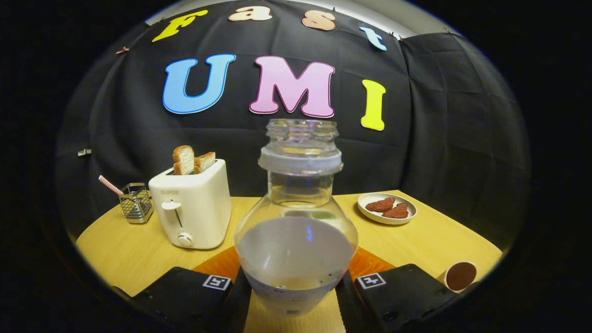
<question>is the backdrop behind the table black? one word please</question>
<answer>yes</answer>
<question>Looking at this photo, what's the depth of the upright bottle at (295, 225), in mm?</question>
<answer>72 mm</answer>
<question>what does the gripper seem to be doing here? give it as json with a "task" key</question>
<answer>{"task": "holding or picking up a clear plastic bottle"}</answer>
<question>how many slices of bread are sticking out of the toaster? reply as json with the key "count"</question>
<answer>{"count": 2}</answer>
<question>At what distance from the camera does the point at (389, 132) appear, in mm?</question>
<answer>798 mm</answer>
